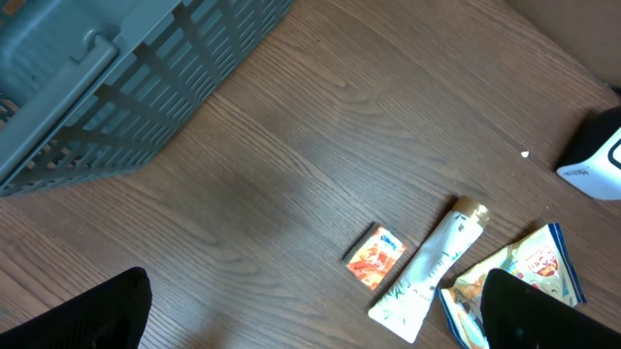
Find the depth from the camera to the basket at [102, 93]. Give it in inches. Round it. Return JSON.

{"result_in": 8}

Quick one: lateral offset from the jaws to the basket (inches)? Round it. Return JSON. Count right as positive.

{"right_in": -5}

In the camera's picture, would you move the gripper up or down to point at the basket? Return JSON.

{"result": "up"}

